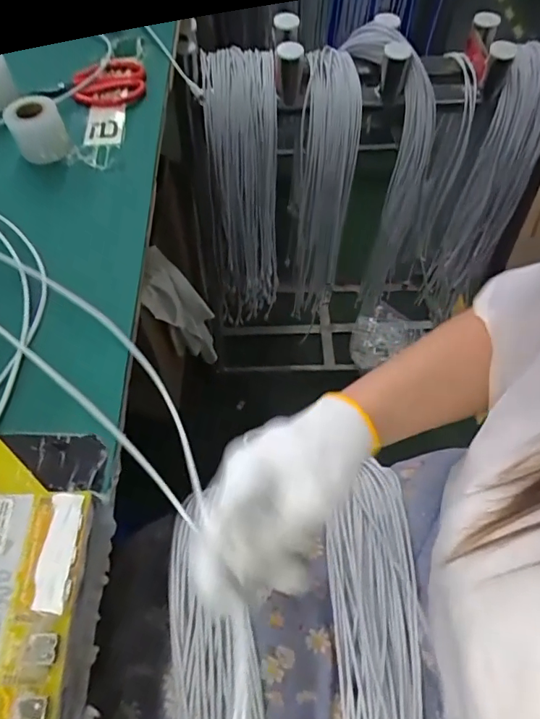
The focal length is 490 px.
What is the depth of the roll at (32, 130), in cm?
46.0
